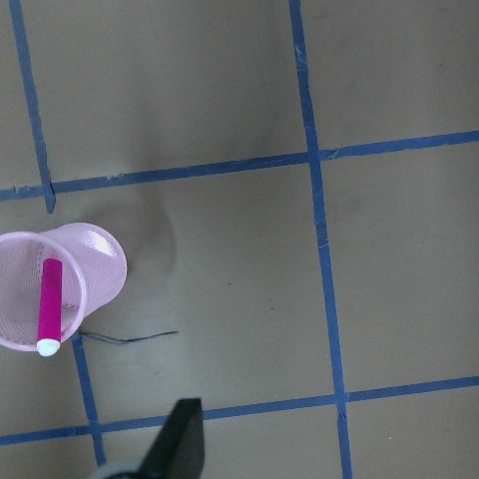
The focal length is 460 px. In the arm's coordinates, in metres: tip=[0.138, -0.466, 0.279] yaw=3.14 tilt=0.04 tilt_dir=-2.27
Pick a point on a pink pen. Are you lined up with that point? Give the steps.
Pink pen: pixel (48, 341)
Going straight down, the gripper lands at: (312, 275)
Offset right in the picture ≈ -0.195 m
Offset up in the picture ≈ -0.025 m
Picture right, in the arm's axes = (cos(yaw), sin(yaw)) = (cos(3.14), sin(3.14)) = (-1.000, 0.002)
Picture up, in the arm's axes = (-sin(yaw), cos(yaw)) = (-0.002, -1.000)
Move = offset right × picture right + offset up × picture up = -0.195 × (-1.000, 0.002) + (-0.025) × (-0.002, -1.000) = (0.195, 0.025) m
Goal = tip + move = (0.138, -0.466) + (0.195, 0.025) = (0.333, -0.441) m
Distance to move = √(0.195² + 0.025²) = 0.197 m
Lined up (within 0.02 m)? 0.197 ≥ 0.02, so no
